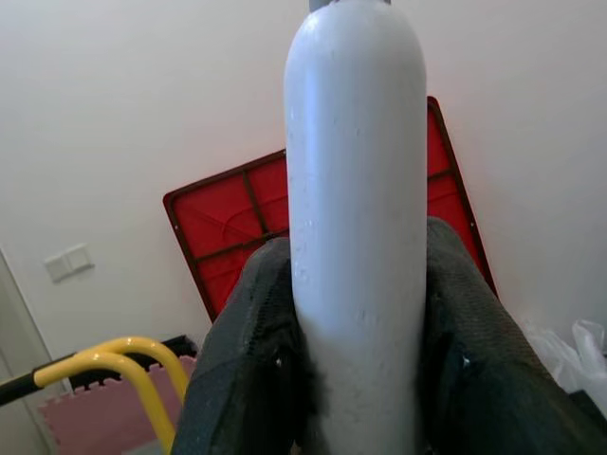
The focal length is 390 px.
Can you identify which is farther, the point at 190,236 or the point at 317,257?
the point at 190,236

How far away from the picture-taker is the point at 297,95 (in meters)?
0.07

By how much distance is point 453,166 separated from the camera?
3.597 feet

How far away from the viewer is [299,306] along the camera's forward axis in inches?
2.60

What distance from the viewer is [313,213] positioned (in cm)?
6.5

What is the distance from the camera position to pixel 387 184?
6.1cm

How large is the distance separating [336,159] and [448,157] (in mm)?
1123

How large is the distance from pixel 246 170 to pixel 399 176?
107.3cm

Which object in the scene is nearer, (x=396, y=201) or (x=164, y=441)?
(x=396, y=201)

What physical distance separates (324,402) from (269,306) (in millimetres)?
19

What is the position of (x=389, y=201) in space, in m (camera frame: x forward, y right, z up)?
(0.061, 0.013, 0.003)

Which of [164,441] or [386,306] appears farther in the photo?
[164,441]

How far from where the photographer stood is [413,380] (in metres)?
0.07

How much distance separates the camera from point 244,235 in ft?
3.70

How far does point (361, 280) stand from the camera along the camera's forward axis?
61 mm

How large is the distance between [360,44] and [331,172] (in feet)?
0.07

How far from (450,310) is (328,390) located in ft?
0.08

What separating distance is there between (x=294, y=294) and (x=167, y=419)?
103.3 cm

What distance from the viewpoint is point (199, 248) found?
113.4 cm

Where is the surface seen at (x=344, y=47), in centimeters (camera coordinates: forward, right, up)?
(6.0, 0.6, 2.7)

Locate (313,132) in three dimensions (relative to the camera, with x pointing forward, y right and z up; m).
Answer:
(0.063, 0.001, 0.014)
